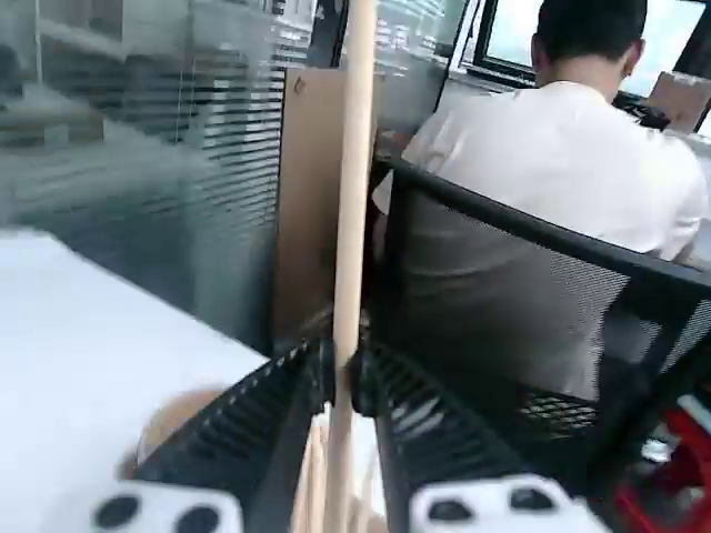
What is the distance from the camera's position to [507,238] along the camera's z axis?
0.71 meters

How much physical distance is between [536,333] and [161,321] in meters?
0.52

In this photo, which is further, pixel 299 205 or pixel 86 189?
pixel 299 205

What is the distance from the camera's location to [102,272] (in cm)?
65.2

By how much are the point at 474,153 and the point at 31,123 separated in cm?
66.0

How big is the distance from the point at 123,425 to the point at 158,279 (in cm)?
60.7

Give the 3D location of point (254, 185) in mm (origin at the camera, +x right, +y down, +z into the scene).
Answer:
(-262, -187, 1157)

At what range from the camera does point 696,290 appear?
621 mm

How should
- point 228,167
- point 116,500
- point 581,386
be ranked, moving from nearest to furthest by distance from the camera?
point 116,500
point 581,386
point 228,167

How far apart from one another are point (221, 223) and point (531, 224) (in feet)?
2.31

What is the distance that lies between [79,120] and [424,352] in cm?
67.3

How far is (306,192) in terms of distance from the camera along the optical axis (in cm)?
119.6

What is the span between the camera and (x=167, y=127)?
0.92 metres

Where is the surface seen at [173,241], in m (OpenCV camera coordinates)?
(-0.394, -0.052, 1.017)

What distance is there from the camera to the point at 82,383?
485mm

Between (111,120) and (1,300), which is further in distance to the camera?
(111,120)

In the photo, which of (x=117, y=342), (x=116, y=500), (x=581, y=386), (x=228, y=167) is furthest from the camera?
(x=228, y=167)

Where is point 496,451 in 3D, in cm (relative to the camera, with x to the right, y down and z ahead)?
(2.3, 3.3, 9.0)

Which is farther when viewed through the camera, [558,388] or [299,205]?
[299,205]

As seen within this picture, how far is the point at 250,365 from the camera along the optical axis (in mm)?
556

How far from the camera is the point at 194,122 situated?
97.2 centimetres

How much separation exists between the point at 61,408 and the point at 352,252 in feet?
1.45

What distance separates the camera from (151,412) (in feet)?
1.55
